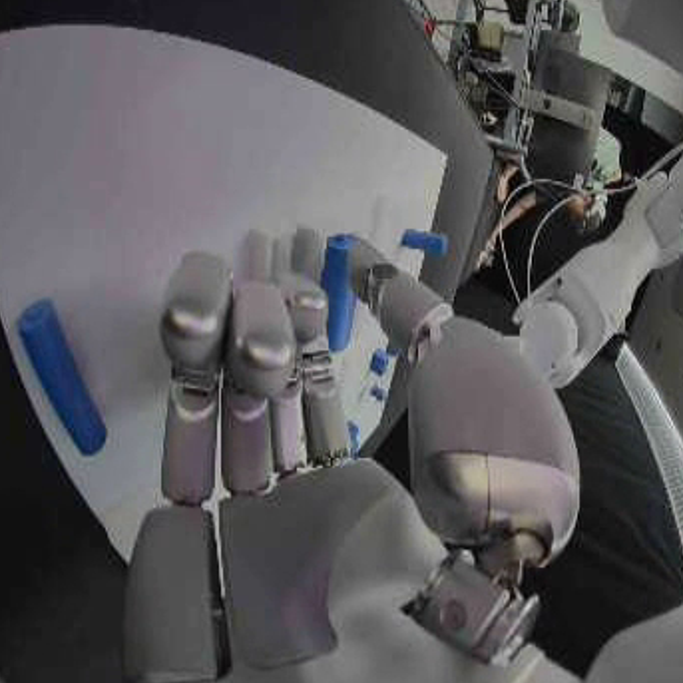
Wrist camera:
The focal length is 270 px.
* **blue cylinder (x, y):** (337,285)
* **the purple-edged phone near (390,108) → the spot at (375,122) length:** purple-edged phone not found
